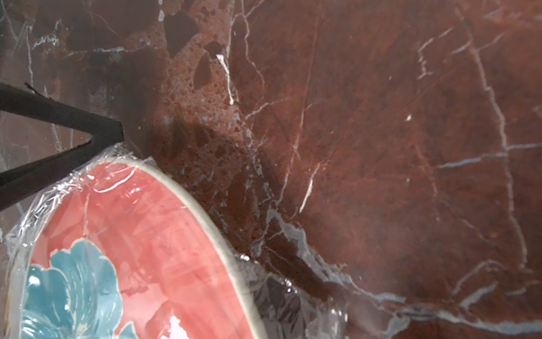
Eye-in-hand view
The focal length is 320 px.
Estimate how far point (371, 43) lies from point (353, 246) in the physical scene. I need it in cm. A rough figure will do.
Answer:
~7 cm
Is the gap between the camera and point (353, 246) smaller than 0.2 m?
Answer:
Yes
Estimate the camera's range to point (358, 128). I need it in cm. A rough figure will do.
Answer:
It's roughly 12 cm from the lens.
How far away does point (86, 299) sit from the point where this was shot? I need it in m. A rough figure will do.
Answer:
0.22 m.
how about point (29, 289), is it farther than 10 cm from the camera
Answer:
Yes
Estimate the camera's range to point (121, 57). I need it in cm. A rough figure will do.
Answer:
Somewhere near 23 cm.
